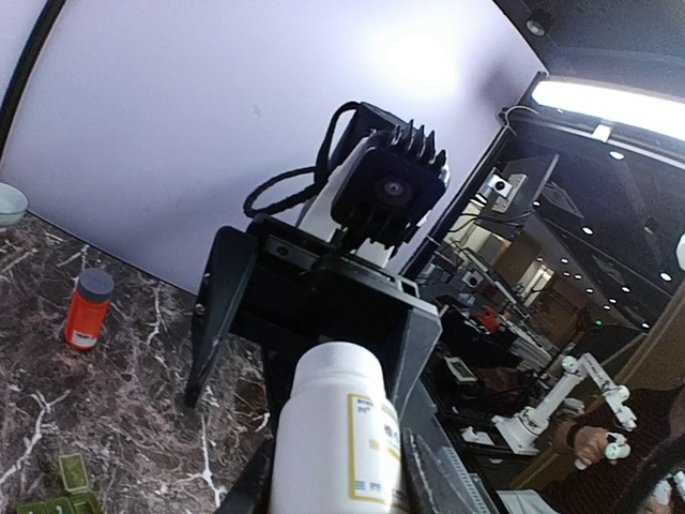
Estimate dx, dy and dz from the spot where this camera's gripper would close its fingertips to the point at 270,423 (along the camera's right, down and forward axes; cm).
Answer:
(-10.5, 21.3, 45.8)

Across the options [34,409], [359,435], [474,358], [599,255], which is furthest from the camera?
[599,255]

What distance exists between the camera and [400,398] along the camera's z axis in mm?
149

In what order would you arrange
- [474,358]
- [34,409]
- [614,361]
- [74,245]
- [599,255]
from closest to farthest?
1. [34,409]
2. [74,245]
3. [614,361]
4. [474,358]
5. [599,255]

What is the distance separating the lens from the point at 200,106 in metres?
0.646

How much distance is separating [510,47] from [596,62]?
2.212 metres

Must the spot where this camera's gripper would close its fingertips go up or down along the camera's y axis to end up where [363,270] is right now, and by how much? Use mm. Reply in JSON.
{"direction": "up", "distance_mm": 48}

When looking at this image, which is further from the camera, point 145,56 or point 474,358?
point 474,358

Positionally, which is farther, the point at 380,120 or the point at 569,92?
the point at 569,92

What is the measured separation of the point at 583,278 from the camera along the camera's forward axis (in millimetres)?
4654

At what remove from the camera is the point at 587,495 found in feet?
2.353

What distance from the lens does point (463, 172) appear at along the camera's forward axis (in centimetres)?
84.6

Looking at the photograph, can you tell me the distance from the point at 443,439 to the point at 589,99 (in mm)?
821

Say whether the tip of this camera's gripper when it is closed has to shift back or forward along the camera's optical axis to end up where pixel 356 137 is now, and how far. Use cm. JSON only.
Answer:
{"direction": "forward", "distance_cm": 13.7}

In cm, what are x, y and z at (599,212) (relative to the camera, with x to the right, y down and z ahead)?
(351.2, -60.6, 393.7)

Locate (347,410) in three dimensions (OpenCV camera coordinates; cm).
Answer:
(0.3, 3.6, 8.2)

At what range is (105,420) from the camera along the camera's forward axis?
0.365 m

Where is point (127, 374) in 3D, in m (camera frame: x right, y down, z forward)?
(-0.295, 0.166, 0.454)

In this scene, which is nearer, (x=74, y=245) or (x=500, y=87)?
(x=74, y=245)

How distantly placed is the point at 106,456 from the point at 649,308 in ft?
18.592

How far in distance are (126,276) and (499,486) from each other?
987 millimetres

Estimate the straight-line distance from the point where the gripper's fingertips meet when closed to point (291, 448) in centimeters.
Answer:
2.3

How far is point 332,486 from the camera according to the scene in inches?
2.49

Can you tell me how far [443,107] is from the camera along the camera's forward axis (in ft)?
2.491

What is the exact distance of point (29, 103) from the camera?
21.14 inches

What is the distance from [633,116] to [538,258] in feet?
18.121

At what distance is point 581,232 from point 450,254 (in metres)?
4.773
